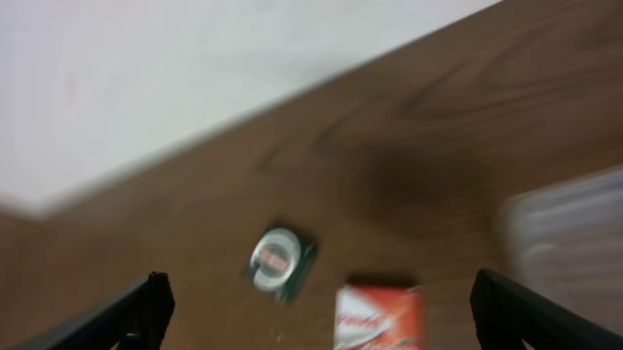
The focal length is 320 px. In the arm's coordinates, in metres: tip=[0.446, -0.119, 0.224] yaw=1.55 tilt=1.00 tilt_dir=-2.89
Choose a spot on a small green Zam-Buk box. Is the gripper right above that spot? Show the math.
Small green Zam-Buk box: at (284, 254)
Going straight down, the gripper lands at: (405, 324)
Offset right in the image ≈ -0.119 m
Offset up in the image ≈ 0.071 m
Image right, in the arm's axes = (cos(yaw), sin(yaw)) = (cos(1.55), sin(1.55)) = (0.021, 1.000)
Image up, in the arm's axes = (-sin(yaw), cos(yaw)) = (-1.000, 0.021)
Move = offset right × image right + offset up × image up = -0.119 × (0.021, 1.000) + 0.071 × (-1.000, 0.021) = (-0.073, -0.118) m
Target = tip + move = (0.446, -0.119) + (-0.073, -0.118) = (0.373, -0.237) m
Length of the move = √((-0.073)² + (-0.118)²) = 0.139 m
Lined up (within 0.02 m)? 0.139 ≥ 0.02, so no
